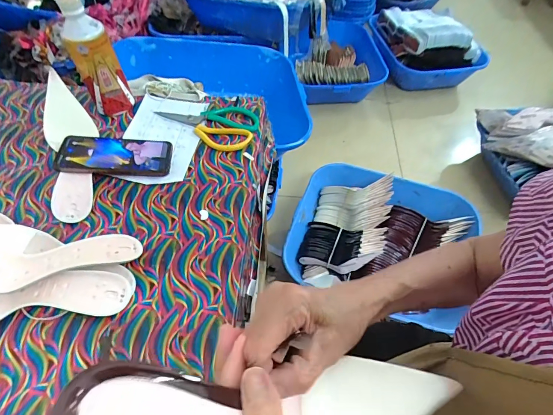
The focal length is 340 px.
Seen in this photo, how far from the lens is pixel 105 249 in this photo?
422mm

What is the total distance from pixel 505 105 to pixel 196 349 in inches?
102.87

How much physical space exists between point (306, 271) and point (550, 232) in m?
0.85

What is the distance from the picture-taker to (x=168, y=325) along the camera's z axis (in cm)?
39.6

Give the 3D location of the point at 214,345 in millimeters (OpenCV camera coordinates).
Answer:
(-70, 157, 386)

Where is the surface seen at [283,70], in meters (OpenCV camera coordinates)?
(0.024, -0.477, 1.181)

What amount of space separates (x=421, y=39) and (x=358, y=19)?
44.4cm

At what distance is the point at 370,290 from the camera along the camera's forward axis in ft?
0.98

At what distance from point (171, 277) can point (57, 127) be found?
320mm

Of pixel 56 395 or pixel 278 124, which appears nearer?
pixel 56 395

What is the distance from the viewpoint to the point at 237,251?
0.46 m

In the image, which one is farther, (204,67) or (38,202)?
(204,67)

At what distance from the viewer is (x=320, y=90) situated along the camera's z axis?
158.2 centimetres

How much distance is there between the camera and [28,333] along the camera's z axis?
388 mm

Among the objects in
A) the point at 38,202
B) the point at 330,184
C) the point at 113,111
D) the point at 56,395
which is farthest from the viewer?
the point at 330,184

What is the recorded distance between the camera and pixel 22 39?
1351 millimetres

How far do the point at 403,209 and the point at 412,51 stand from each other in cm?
113.0

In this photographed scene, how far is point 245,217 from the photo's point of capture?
488mm

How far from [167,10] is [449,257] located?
182.8 centimetres

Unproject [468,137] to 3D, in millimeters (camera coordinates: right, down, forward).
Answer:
(1039, -380, 1825)

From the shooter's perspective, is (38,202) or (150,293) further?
(38,202)

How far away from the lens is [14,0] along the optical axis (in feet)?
4.69

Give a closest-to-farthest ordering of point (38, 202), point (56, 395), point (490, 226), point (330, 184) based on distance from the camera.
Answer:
1. point (56, 395)
2. point (38, 202)
3. point (330, 184)
4. point (490, 226)
